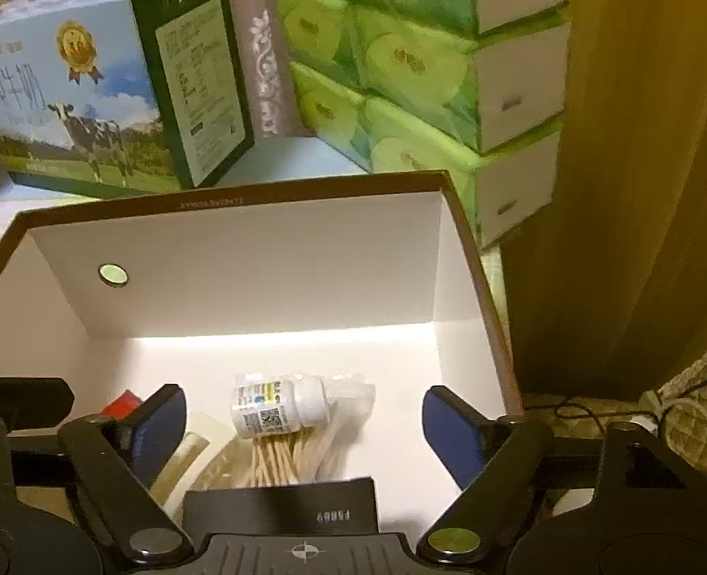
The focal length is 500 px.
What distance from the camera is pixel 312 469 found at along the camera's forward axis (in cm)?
24.6

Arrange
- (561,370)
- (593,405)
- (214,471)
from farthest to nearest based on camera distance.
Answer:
(561,370) → (593,405) → (214,471)

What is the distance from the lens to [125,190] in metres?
0.434

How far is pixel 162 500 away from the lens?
0.222 m

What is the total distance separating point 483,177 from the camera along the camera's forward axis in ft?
1.067

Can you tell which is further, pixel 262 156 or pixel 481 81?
pixel 262 156

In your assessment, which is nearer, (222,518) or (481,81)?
(222,518)

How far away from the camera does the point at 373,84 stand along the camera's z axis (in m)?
0.375

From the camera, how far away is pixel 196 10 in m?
0.356

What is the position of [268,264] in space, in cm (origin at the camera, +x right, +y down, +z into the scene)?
(-4.8, -1.3, 28.3)

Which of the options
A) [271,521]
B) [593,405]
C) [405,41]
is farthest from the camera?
[593,405]

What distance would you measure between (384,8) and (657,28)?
0.931 ft

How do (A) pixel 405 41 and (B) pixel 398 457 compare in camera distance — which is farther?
(A) pixel 405 41

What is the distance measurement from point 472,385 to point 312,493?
0.273 feet

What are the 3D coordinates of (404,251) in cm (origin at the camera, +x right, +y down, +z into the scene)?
(2.8, -2.0, 28.2)

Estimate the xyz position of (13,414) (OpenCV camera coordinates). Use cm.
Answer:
(-10.3, 4.0, 12.7)

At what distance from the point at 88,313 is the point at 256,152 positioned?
25.4 cm

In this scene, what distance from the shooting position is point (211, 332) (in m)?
0.325

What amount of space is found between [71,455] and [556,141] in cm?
37.2

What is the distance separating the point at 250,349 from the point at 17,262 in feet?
0.508

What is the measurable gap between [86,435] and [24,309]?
0.721 ft

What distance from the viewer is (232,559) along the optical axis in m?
0.054

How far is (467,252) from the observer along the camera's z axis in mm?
219
